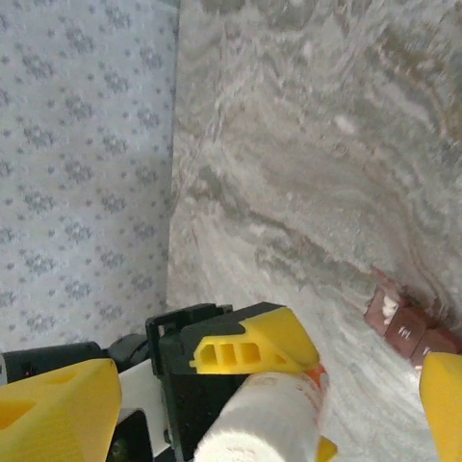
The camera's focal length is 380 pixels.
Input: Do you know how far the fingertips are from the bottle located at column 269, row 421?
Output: I'd put it at 5.8 centimetres.
